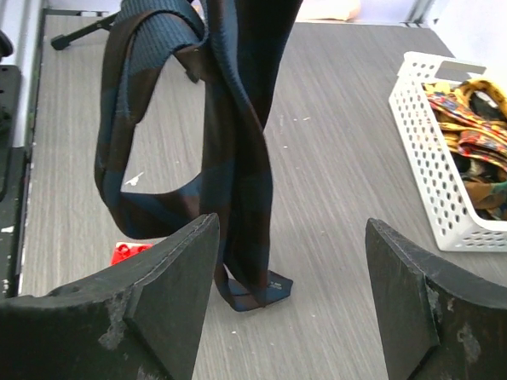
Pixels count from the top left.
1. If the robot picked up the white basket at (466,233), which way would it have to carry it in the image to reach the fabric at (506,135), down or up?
up
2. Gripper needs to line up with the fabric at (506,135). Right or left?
right
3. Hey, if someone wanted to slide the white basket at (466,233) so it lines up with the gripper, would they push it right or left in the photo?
left
